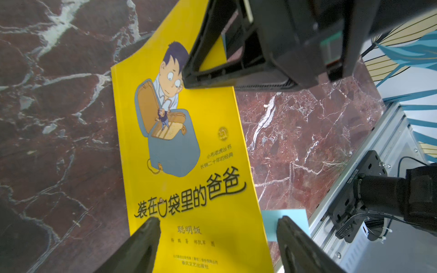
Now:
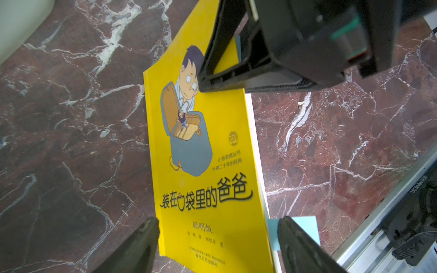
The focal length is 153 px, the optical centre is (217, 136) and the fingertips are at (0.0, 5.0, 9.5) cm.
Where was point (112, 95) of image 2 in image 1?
[61, 83]
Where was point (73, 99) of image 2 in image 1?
[2, 84]
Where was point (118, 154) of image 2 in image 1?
[68, 154]
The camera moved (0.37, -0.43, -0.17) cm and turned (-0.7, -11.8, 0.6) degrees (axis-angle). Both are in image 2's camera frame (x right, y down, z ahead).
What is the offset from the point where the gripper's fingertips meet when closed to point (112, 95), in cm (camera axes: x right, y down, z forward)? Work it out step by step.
In image 1: (61, 83)
Lens distortion: small
With the camera's turn undone = (61, 83) rotated by (0.7, 11.8, -0.6) degrees = (114, 91)
Disparity in y = 91 − 95 = -4 px, too small to triangulate
Depth by eye ≈ 20.2 cm
Right of the camera ≈ -13.9 cm
Down from the camera ≈ -5.1 cm
Offset = (right, down, depth) − fingertips = (-13.9, -5.1, 20.2) − (0.0, 5.0, 9.5) = (-13.9, -10.1, 10.7) cm
Between the fingers? no
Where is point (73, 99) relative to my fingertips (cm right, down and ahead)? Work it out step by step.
In image 1: (2, 84)
Lens distortion: small
With the camera's turn undone = (2, 84) rotated by (0.7, 11.8, -0.6) degrees = (75, 95)
Disparity in y = 95 − 99 = -4 px, too small to triangulate
Depth by eye ≈ 19.4 cm
Right of the camera ≈ -18.4 cm
Down from the camera ≈ -4.4 cm
Offset = (right, down, depth) − fingertips = (-18.4, -4.4, 19.4) − (0.0, 5.0, 9.5) = (-18.4, -9.4, 9.9) cm
Between the fingers? no
